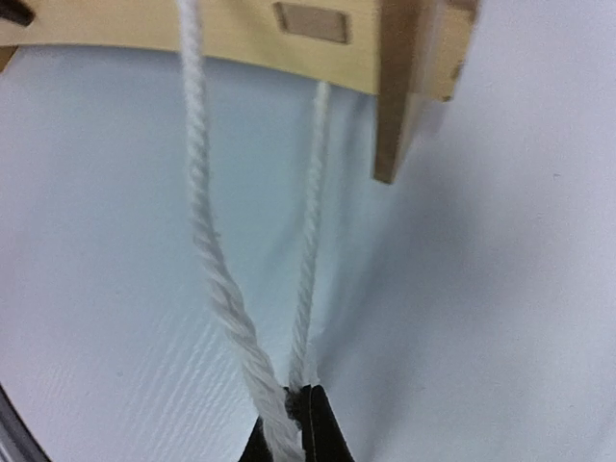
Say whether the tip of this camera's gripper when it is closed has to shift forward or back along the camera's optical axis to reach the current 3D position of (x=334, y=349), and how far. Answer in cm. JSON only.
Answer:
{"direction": "forward", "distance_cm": 3.7}

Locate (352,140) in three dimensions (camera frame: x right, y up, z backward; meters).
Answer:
(0.024, 0.043, -0.149)

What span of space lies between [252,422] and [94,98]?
23.4cm

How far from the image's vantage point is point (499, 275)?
0.123 meters

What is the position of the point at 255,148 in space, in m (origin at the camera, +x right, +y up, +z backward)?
(-0.022, 0.041, -0.158)

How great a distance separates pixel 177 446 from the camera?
13.2cm

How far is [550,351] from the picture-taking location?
0.360 ft

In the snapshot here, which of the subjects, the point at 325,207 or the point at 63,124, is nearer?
the point at 325,207

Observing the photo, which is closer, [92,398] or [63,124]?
[92,398]

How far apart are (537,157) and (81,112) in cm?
29.0

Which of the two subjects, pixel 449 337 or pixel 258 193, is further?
pixel 258 193

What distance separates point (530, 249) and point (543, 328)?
1.40 inches

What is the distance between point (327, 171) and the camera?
0.484ft

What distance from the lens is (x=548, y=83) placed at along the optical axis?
0.135m

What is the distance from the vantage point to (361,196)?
142mm

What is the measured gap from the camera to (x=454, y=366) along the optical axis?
119 mm

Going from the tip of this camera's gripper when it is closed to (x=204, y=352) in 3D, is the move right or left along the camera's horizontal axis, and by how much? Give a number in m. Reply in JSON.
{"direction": "left", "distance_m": 0.043}

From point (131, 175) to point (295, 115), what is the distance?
0.324 feet

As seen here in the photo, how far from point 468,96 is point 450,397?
14.1 centimetres

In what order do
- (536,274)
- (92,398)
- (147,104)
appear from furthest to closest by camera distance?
(147,104), (92,398), (536,274)

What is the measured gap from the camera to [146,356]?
14.5 centimetres

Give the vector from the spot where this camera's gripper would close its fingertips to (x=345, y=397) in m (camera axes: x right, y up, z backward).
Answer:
(0.019, -0.016, -0.031)

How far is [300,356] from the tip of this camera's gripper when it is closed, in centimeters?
3.8

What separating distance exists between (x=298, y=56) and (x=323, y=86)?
0.064m

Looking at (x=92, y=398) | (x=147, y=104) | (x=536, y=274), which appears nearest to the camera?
(x=536, y=274)

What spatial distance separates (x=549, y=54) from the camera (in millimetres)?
138

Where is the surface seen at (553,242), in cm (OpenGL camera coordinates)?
(11.4, -0.5, -12.0)
